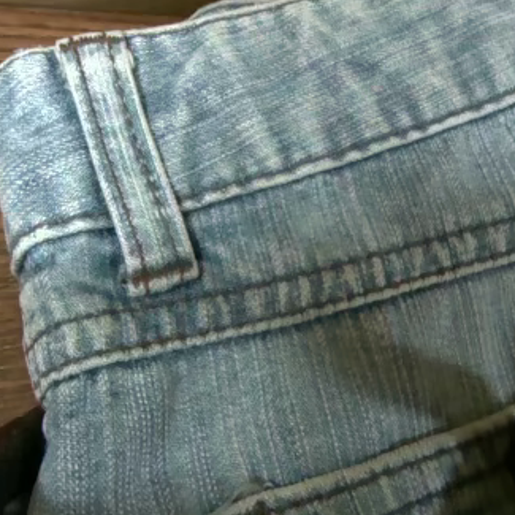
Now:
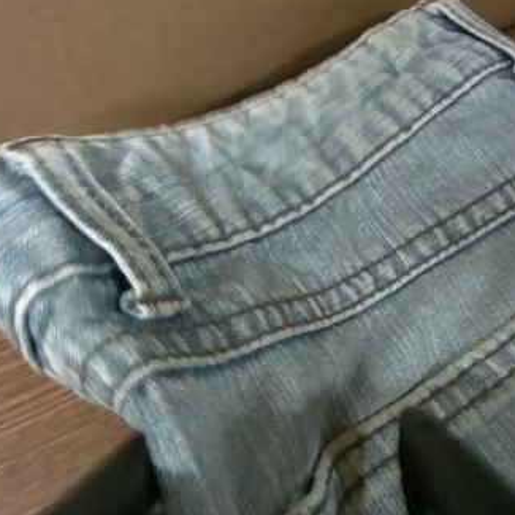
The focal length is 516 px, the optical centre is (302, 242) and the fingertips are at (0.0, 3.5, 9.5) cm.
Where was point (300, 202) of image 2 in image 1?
[409, 125]
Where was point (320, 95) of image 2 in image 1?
out of view
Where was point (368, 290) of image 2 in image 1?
[466, 257]
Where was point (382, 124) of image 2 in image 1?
out of view
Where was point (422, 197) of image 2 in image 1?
out of view
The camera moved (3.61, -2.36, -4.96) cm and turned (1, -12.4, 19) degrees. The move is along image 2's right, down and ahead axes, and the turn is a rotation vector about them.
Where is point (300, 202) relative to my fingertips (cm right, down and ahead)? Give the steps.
In image 1: (409, 125)
Lens distortion: small
With the camera's turn undone = (409, 125) rotated by (-1, 12.4, -19) degrees = (483, 78)
Disparity in x = 483 - 300 = 183 px
Pixels from centre = 483 - 302 = 181 px
Depth = (focal length · move right - pixels from centre · move ahead) / disparity = (516 · 3.61 - 181 · (-4.96)) / 183 = (1862.76 - (-897.76)) / 183 = 2760.52 / 183 = 15.1 cm
Right of the camera = (x - centre x) · depth / focal length = (300 - 302) · 15.1 / 516 = -0.1 cm
Down from the camera = (y - centre y) · depth / focal length = (202 - 242) · 15.1 / 516 = -1.2 cm
Offset = (right, down, depth) - fingertips = (-0.1, -1.2, 15.1) - (0.0, 3.5, 9.5) = (-0.1, -4.7, 5.6) cm
Between the fingers? no
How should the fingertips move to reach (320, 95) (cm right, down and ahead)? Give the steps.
In image 1: out of view, so can't triangulate
Estimated depth ≈ 15.8 cm
Right of the camera = (x - centre x) · depth / focal length = (320 - 302) · 15.8 / 516 = 0.6 cm
Down from the camera = (y - centre y) · depth / focal length = (95 - 242) · 15.8 / 516 = -4.5 cm
Offset = (right, down, depth) - fingertips = (0.6, -4.5, 15.8) - (0.0, 3.5, 9.5) = (0.6, -8.0, 6.3) cm
Between the fingers? no
